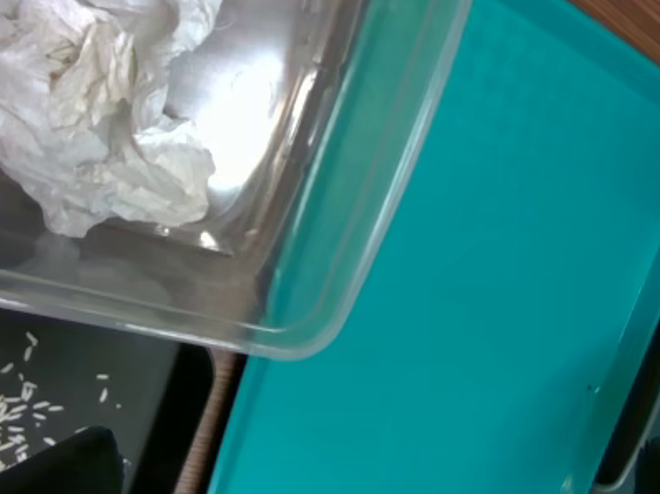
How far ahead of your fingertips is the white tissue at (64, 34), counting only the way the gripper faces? Around 0.120 metres to go.
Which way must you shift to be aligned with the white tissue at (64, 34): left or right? Should be left.
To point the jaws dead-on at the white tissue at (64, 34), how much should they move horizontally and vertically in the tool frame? You'd move 0.103 metres to the left and 0.063 metres up.
